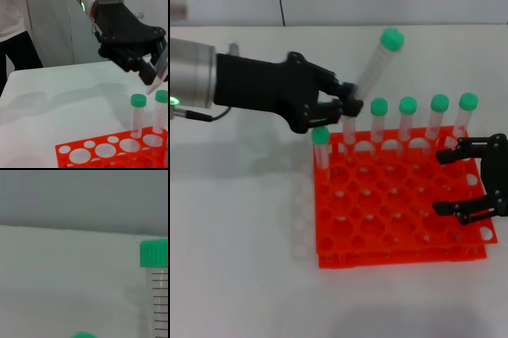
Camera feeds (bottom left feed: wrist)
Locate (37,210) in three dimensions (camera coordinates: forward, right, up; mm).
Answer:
(860, -90, 84)

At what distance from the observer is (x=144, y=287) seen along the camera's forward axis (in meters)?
0.654

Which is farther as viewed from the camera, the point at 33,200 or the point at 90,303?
the point at 33,200

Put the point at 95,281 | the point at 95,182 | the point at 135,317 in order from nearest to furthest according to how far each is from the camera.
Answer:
the point at 135,317 → the point at 95,281 → the point at 95,182

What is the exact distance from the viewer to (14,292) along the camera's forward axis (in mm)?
623

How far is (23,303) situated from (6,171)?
0.332m

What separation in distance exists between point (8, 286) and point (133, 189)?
31.8 centimetres

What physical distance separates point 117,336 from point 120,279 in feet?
0.491

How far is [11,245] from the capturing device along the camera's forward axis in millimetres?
772

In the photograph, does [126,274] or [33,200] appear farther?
[33,200]

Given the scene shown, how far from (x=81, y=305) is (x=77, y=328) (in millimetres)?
52

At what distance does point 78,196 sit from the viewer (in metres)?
0.840

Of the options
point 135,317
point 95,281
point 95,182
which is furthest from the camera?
point 95,182

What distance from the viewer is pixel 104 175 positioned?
81.8 centimetres

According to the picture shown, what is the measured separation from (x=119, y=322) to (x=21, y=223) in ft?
1.236

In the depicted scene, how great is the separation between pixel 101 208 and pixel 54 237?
11.0cm

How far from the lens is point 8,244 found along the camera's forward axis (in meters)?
0.772

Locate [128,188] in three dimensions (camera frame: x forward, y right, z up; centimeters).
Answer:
(82.3, 8.1, 12.2)

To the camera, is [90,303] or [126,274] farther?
[126,274]

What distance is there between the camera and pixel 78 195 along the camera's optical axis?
0.839 metres

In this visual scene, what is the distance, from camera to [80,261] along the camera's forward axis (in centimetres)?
72.4

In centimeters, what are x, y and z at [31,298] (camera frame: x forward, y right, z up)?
(61.1, -7.1, -6.1)

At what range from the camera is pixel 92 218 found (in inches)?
33.70
